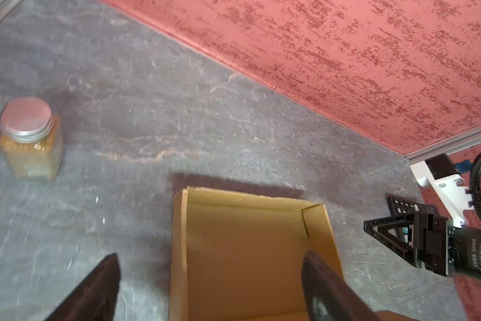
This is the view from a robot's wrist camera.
Q: Is the cardboard near (244, 238) currently to the left of your hand? Yes or no?
A: no
Q: Toward which side of the frame must the cardboard near (244, 238) be moved to get to the spice jar? Say left or right.
A: left
Q: Judging by depth from the camera, is the cardboard near (244, 238) closer or farther than the spice jar?
A: farther
Q: in the photo, does the cardboard near (244, 238) have to go down or up to get to the spice jar?
A: up
